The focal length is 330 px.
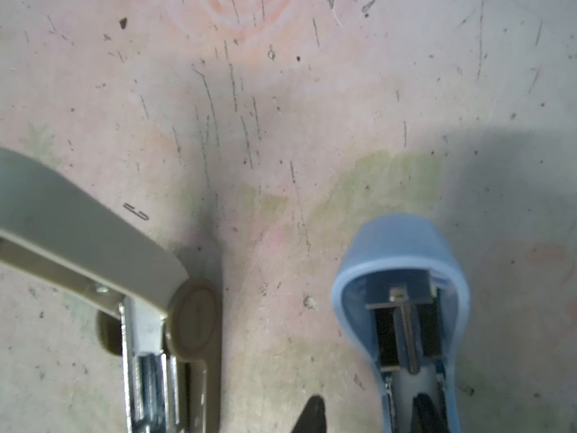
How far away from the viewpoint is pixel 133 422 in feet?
0.410

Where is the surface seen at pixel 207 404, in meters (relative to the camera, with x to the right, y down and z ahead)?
(-0.027, 0.063, 0.127)

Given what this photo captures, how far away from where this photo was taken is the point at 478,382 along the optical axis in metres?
0.098

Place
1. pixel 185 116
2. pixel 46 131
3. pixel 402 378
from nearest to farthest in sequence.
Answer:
pixel 402 378, pixel 185 116, pixel 46 131

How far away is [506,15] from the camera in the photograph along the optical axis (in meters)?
0.100

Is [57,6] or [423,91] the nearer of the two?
[423,91]

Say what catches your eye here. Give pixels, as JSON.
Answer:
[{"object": "blue stapler", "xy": [399, 242]}]

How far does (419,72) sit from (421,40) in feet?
0.036

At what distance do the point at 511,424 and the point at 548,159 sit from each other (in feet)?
0.271

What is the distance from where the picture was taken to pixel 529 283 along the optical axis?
0.307 feet

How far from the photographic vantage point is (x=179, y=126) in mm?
144

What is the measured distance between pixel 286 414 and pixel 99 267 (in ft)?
0.254

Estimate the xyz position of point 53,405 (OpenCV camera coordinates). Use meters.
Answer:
(-0.093, 0.073, 0.161)

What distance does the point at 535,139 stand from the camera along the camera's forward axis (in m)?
0.095

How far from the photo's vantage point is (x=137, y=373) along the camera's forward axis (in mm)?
123

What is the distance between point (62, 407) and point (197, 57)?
14.4cm

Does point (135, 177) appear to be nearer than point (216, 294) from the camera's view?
No

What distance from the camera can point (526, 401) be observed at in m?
0.092
